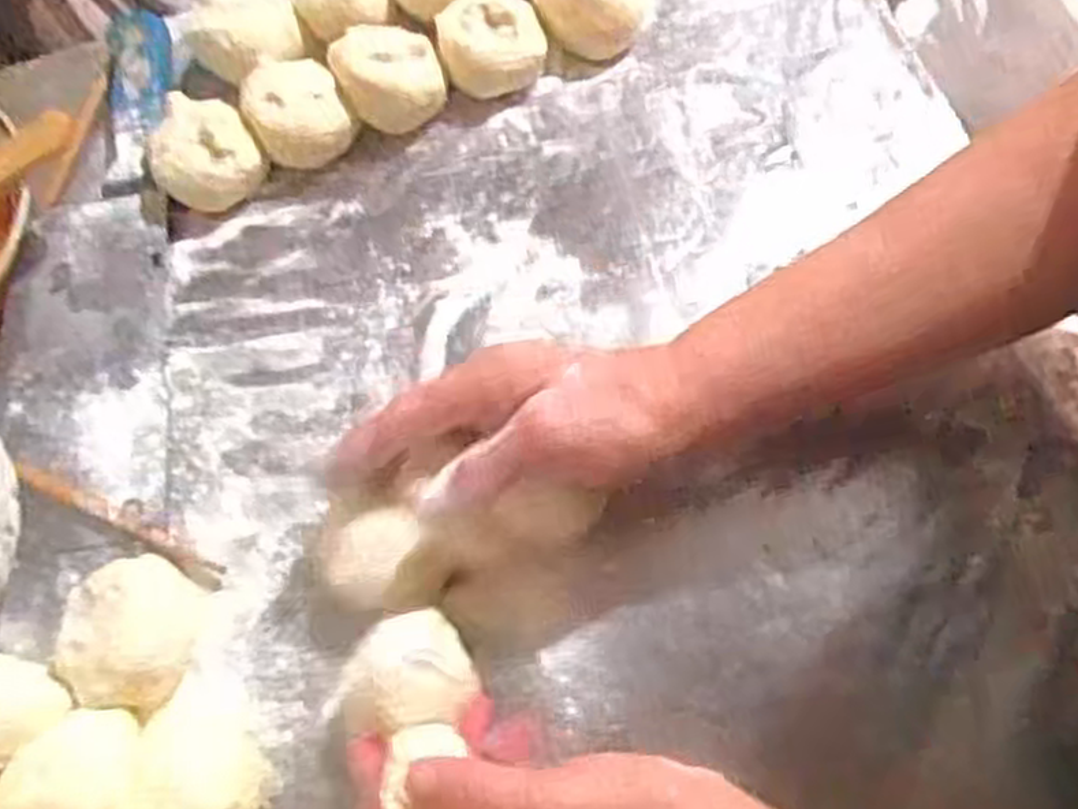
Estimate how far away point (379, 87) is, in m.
0.517
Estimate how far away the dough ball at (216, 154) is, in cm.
52.2
